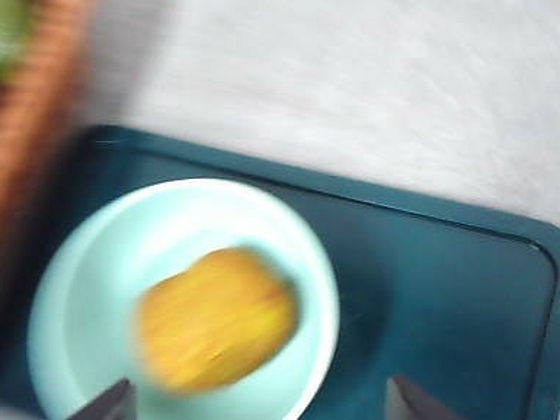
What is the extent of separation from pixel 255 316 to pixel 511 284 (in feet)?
0.386

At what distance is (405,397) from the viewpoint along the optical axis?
0.360 ft

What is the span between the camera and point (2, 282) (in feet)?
1.135

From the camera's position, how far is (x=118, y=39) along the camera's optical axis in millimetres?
390

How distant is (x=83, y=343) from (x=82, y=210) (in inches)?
3.70

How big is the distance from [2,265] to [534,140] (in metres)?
0.281

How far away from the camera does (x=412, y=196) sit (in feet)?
1.041

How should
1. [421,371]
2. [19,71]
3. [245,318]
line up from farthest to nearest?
[19,71]
[421,371]
[245,318]

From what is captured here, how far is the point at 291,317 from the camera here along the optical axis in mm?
277

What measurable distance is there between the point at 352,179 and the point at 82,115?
16.1 centimetres

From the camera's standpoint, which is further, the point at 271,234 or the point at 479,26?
the point at 479,26

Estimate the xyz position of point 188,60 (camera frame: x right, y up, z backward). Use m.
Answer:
(-0.052, 0.085, -0.377)

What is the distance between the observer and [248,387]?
0.954 ft

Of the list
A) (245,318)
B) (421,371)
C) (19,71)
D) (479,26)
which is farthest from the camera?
(479,26)

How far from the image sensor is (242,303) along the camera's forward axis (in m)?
0.269

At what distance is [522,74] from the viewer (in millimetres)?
338

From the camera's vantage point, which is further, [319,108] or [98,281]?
[319,108]

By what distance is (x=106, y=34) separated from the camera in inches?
15.47

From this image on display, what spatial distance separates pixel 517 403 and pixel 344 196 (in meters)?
0.121

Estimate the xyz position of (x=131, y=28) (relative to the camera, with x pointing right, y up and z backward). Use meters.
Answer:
(-0.088, 0.107, -0.391)

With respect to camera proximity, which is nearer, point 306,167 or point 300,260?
point 300,260

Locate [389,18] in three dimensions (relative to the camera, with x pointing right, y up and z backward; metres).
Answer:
(0.059, 0.104, -0.363)

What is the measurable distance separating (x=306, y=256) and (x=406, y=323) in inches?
2.71
